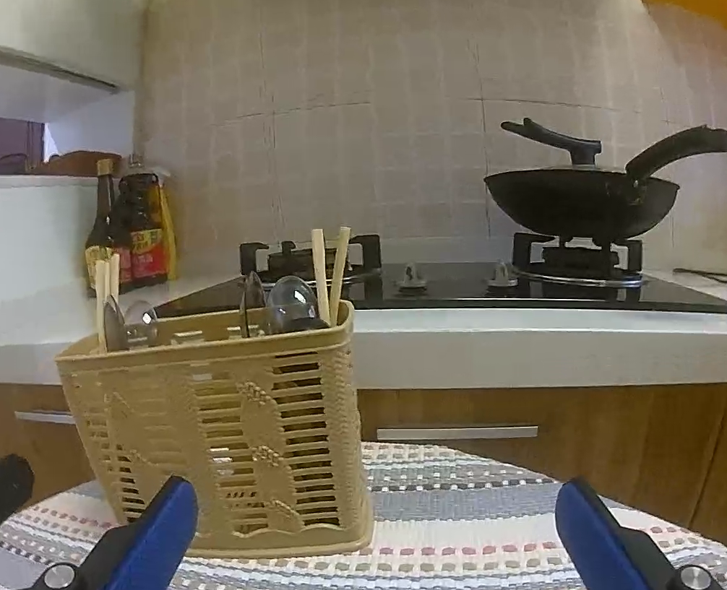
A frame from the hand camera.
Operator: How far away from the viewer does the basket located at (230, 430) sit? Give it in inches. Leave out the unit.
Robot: 8.9
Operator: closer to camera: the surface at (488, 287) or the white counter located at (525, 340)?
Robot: white counter located at (525, 340)
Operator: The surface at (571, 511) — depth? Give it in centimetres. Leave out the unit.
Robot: 8.7
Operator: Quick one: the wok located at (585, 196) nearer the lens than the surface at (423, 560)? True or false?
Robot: false
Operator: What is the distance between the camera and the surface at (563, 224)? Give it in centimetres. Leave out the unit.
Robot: 57.4
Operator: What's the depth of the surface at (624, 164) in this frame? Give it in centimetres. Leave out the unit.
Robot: 83.8
